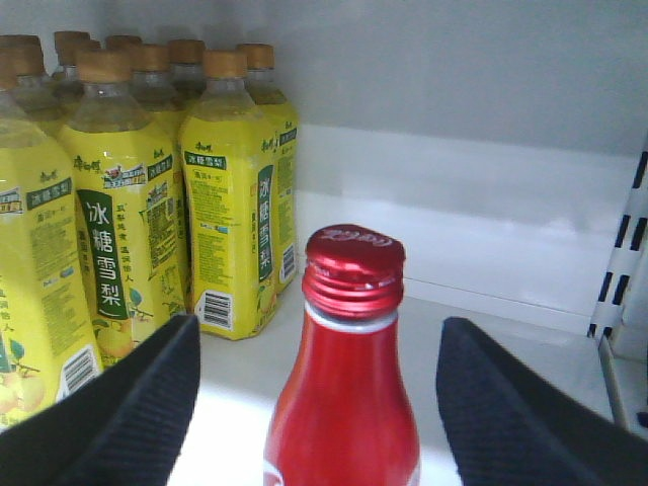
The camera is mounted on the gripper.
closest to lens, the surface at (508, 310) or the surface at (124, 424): surface at (124, 424)
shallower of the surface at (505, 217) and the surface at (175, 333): surface at (175, 333)
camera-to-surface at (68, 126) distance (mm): 308
